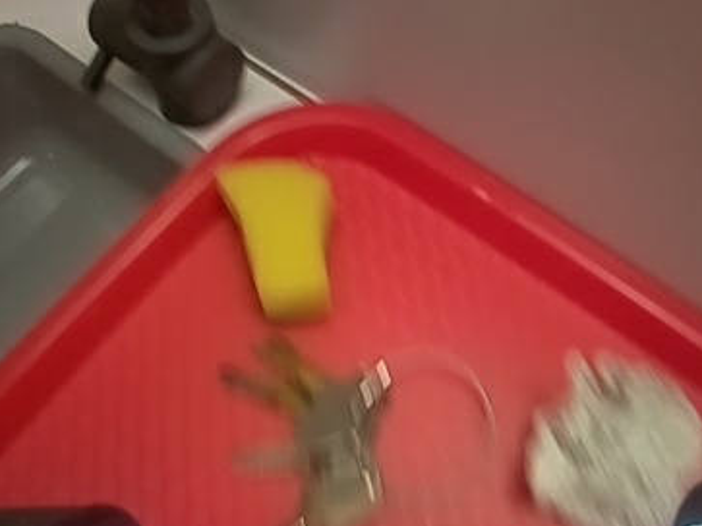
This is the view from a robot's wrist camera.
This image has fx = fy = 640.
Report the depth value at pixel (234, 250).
Depth: 29.5 cm.
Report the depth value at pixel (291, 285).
Depth: 26.8 cm.
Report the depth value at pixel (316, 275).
Depth: 27.0 cm.
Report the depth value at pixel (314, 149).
Depth: 31.4 cm.
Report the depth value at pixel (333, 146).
Depth: 31.3 cm.
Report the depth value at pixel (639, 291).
Depth: 25.7 cm.
